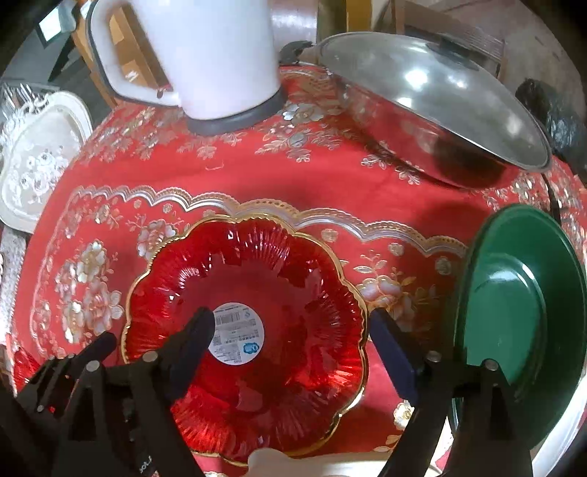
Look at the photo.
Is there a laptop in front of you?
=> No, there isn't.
Which is nearer to us in this shot, pixel [369, 65] or pixel [423, 339]?
=> pixel [423, 339]
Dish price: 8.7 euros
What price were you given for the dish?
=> The dish's price is 8.7 euros.
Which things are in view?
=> Red glass dish, green bowl, white jug, red pot with glass lid, floral tablecloth, black gripper.
Pixel [337, 74] is it farther from camera than the table at [257, 176]?
=> no
In three-dimensional space, how far apart are the red bowl at [279, 294] and pixel [143, 164]? Use m. Digits only.
=> 0.240
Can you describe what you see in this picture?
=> A scalloped red glass dish with a gold rim sits on a red floral cloth between my black gripper fingers, with a white jug, a lidded pot and a green bowl around it.
Work out which of the red bowl at [279, 294] and pixel [173, 132] is closer to the camera.
=> red bowl at [279, 294]
